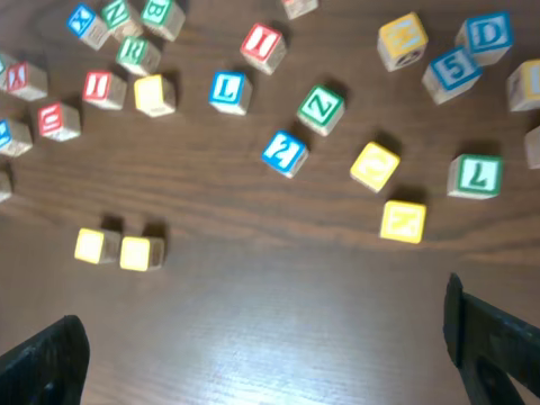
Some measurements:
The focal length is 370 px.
Q1. A crop window is centered on the blue-framed cube at (286, 151). To re-center it on the yellow cube at (404, 215), which way should it slide, right or left?
A1. right

Q2. In the camera image, which one lacks the other on its left side: the yellow cube at (404, 215) or the blue-framed cube at (286, 151)?
A2. the blue-framed cube

